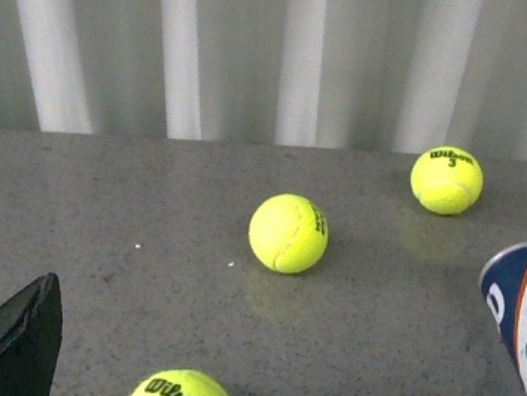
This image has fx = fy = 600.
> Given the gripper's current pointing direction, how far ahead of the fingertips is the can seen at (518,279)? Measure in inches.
9.1
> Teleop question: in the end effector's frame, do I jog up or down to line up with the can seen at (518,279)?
down
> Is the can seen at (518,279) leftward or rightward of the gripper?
right
